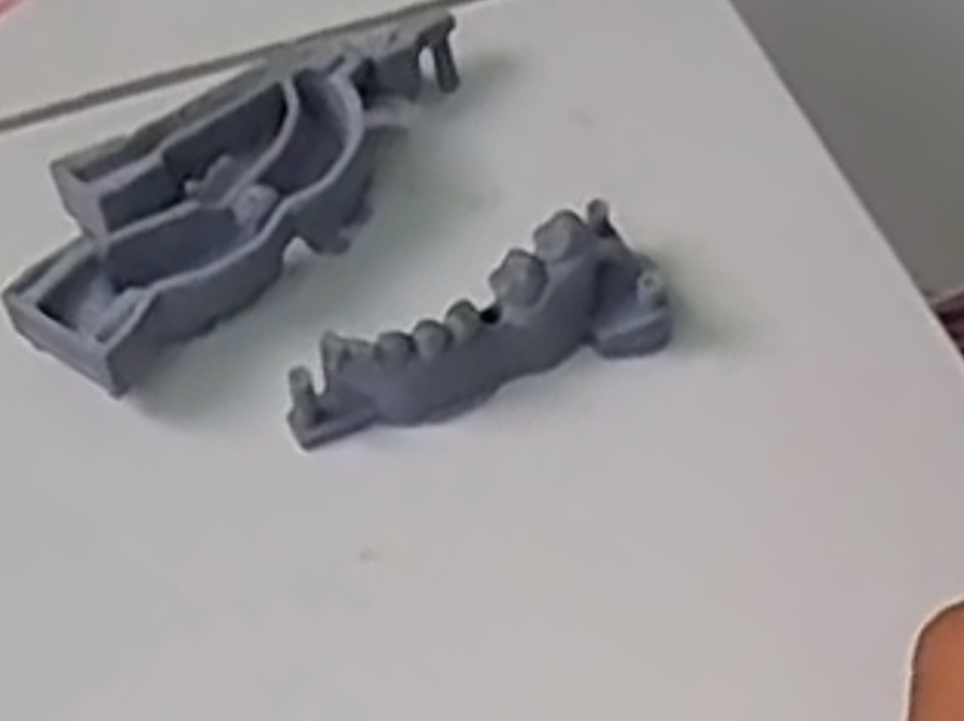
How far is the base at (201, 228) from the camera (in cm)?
35.0
